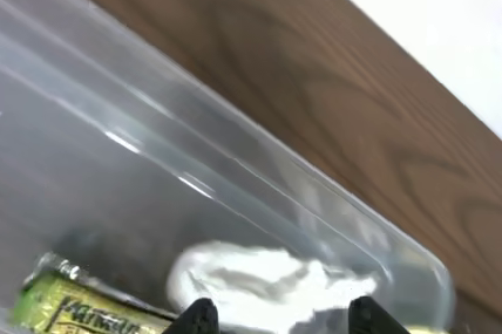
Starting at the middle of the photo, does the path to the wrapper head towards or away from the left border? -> Towards.
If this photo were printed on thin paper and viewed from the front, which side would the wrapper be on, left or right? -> Left.
